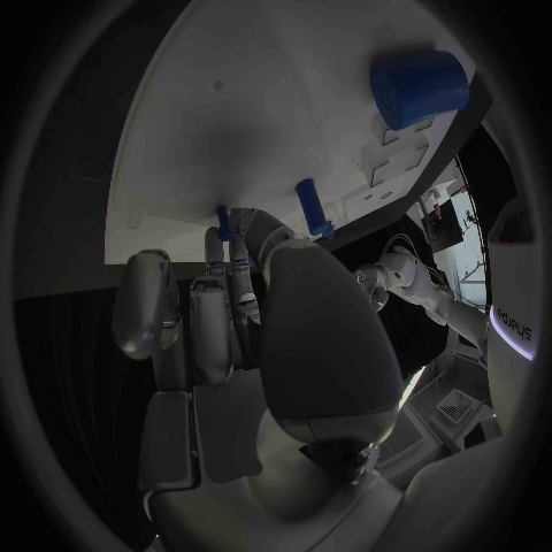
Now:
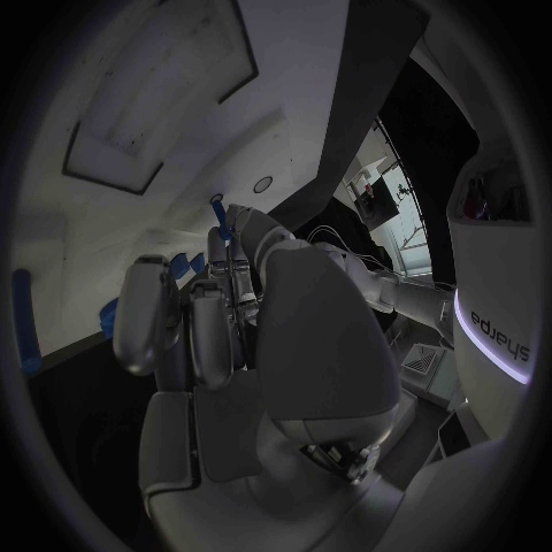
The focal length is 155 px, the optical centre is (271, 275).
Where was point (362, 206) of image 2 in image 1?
[429, 225]
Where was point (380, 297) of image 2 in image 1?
[437, 307]
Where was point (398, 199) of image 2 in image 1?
[464, 226]
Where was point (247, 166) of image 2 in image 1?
[388, 186]
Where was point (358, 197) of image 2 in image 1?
[425, 215]
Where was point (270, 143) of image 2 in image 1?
[400, 178]
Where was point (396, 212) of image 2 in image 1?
[461, 239]
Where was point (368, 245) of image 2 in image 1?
[430, 266]
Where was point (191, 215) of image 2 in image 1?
[354, 201]
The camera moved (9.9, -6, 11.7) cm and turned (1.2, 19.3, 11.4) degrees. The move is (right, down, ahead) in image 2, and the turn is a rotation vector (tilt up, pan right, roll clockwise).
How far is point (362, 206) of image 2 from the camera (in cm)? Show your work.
In image 1: (429, 225)
Lens distortion: too large to triangulate
Depth by eye ≈ 138.3 cm
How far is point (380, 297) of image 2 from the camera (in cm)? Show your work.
In image 1: (437, 307)
Lens distortion: too large to triangulate
Depth by eye ≈ 42.8 cm
